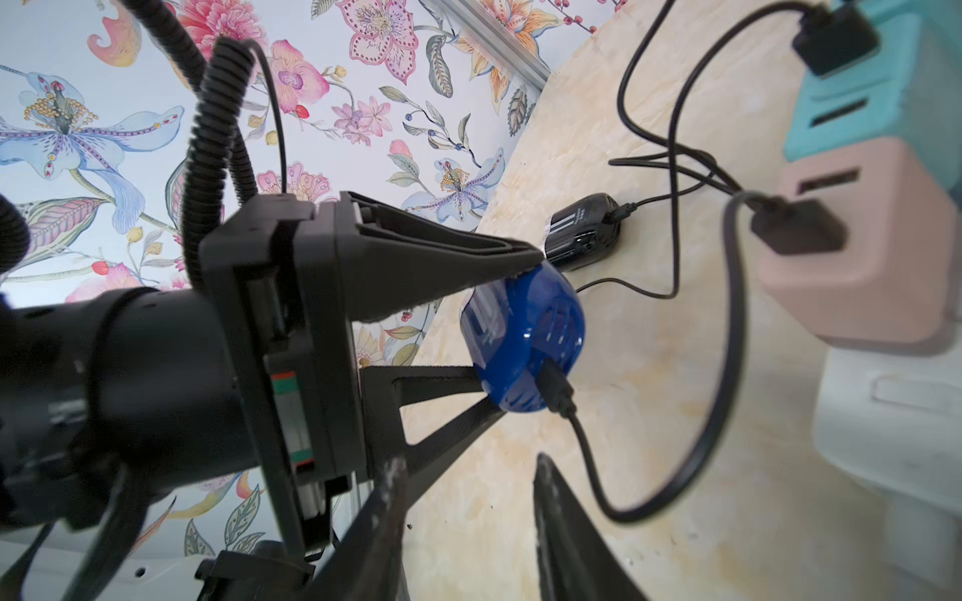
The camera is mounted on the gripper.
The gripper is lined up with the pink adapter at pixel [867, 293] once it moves 9.5 centimetres right and 5.1 centimetres up.
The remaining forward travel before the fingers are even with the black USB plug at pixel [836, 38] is 5.7 centimetres.
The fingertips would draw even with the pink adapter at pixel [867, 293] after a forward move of 1.0 centimetres.
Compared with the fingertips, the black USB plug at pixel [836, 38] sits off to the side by 10.7 centimetres right.
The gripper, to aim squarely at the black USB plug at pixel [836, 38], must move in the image up.
